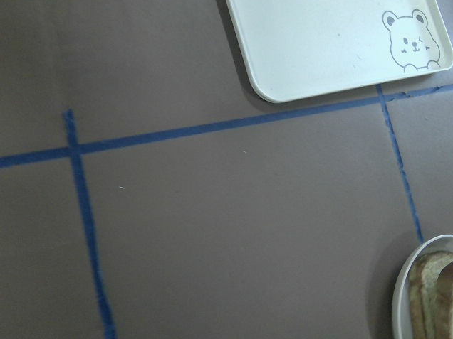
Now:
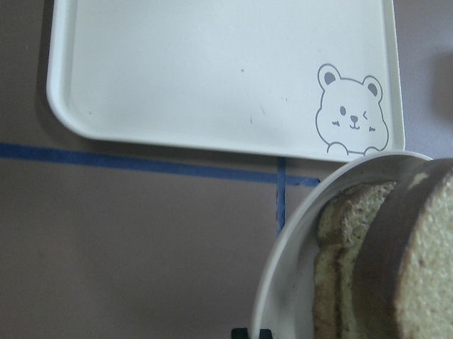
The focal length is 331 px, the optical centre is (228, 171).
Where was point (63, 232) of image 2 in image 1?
[294, 175]
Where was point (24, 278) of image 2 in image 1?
[287, 205]
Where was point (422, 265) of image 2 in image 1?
out of view
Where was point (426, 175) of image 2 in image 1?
out of view
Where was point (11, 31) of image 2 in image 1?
[228, 70]
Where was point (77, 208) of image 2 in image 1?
[295, 161]
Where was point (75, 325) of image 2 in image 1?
[318, 224]
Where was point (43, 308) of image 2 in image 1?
[301, 219]
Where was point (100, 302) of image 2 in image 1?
[325, 209]
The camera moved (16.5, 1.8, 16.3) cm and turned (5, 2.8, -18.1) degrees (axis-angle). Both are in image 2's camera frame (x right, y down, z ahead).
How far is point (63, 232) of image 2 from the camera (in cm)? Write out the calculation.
Same point in image 1: (294, 175)
Lens distortion: small
With the camera's turn undone = (294, 175) rotated by (-5, -2.8, 18.1) degrees = (269, 221)
Shift in x = 269 - 63 = 206 px
Pixels from centre = 269 - 228 = 41 px
Depth = (focal length * move right - pixels from centre * move ahead) / shift = (331 * 16.5 - 41 * 16.3) / 206 = (5461.5 - 668.3) / 206 = 4793.2 / 206 = 23.3 cm
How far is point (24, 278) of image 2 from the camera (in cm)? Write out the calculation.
Same point in image 1: (287, 205)
Lens distortion: small
With the camera's turn undone = (287, 205) rotated by (-5, -2.8, 18.1) degrees = (253, 248)
Shift in x = 253 - 24 = 229 px
Pixels from centre = 253 - 228 = 25 px
Depth = (focal length * move right - pixels from centre * move ahead) / shift = (331 * 16.5 - 25 * 16.3) / 229 = (5461.5 - 407.5) / 229 = 5054 / 229 = 22.1 cm
